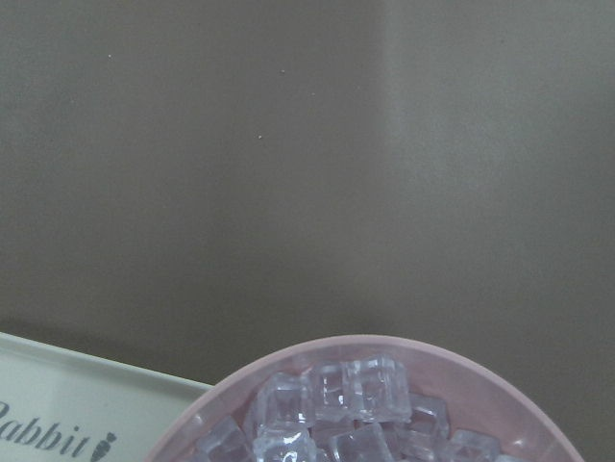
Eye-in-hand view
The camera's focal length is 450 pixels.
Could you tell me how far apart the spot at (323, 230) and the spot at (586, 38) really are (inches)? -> Looks like 11.5 inches.
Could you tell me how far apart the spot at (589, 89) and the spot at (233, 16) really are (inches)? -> Looks like 11.5 inches.
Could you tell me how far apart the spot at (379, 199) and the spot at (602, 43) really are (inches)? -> Looks like 10.0 inches.
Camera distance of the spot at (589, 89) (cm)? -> 36.3 centimetres from the camera.
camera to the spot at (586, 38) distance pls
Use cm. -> About 38.0 centimetres.
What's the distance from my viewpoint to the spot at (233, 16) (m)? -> Roughly 0.348 metres from the viewpoint.
